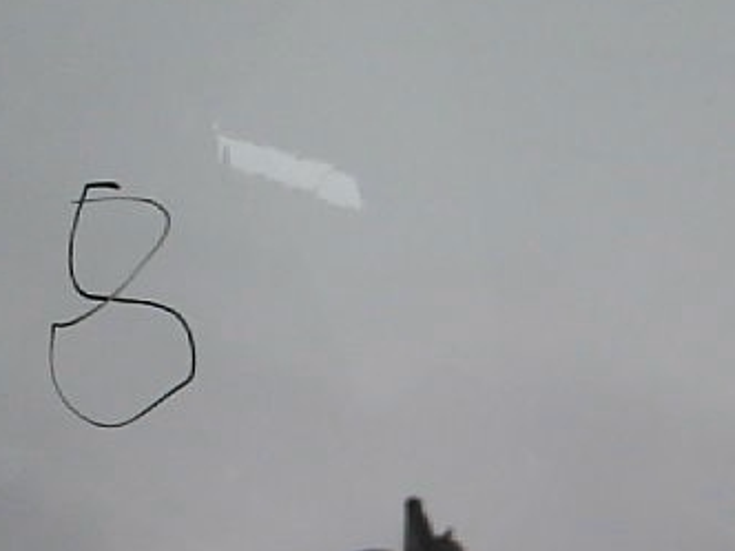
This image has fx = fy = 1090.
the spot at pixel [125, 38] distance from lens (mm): 490
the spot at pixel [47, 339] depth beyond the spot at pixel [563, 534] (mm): 108
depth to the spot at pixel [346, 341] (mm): 429
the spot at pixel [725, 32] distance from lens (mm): 380
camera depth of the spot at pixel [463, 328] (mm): 409
